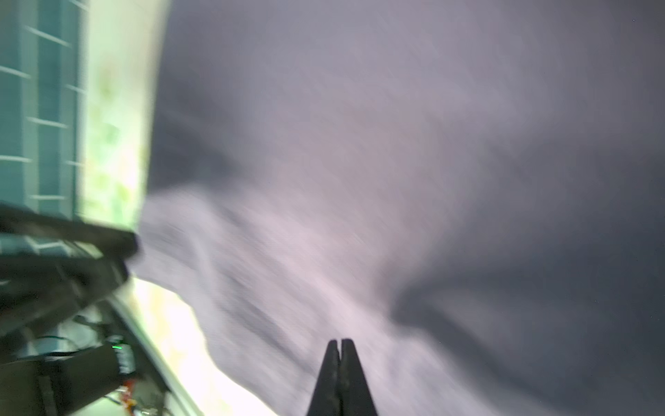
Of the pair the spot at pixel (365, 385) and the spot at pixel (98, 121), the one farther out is the spot at pixel (98, 121).
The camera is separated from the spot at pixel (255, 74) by 14 centimeters.
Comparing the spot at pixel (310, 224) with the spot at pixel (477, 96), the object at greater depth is the spot at pixel (310, 224).
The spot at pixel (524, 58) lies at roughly 9 centimeters from the camera.
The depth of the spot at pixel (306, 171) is 12 centimeters.
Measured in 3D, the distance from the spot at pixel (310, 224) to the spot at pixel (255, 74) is 9 centimeters.
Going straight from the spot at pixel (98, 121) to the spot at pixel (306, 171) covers 44 centimeters.
